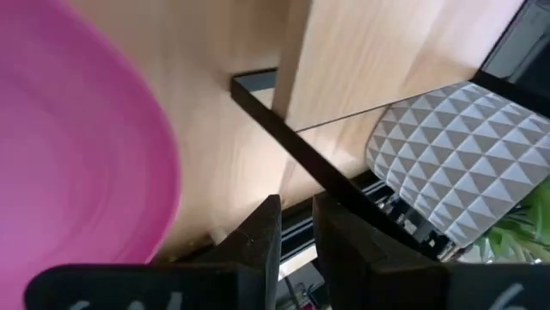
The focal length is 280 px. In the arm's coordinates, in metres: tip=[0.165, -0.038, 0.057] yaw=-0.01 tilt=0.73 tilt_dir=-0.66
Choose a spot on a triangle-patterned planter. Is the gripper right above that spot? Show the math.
Triangle-patterned planter: pixel (455, 164)
Where the gripper would land: (212, 110)
Gap right in the picture ~ 0.175 m
Gap up in the picture ~ -0.079 m
Picture right, in the arm's axes = (cos(yaw), sin(yaw)) = (cos(-0.01), sin(-0.01)) = (1.000, -0.010)
Picture up, in the arm's axes = (-sin(yaw), cos(yaw)) = (0.010, 1.000)
Move = gap right * picture right + gap up * picture up = 0.175 * (1.000, -0.010) + (-0.079) * (0.010, 1.000) = (0.174, -0.081) m
New position = tip + move = (0.165, -0.038) + (0.174, -0.081) = (0.339, -0.119) m
Length of the move = sqrt(0.174**2 + (-0.081)**2) = 0.192 m
Lined up (within 0.02 m)? 0.192 >= 0.02, so no
